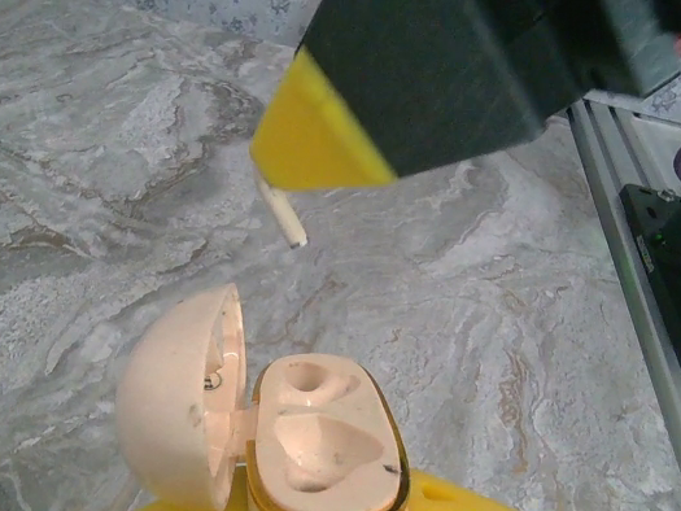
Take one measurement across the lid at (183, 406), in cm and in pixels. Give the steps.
Real size ≈ 2.8 cm
Endpoints: (171, 309), (196, 509)
Apparent size = √((196 - 171)² + (509 - 309)²) = 202 px
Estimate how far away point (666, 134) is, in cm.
56.8
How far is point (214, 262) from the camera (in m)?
0.297
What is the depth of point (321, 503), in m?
0.058
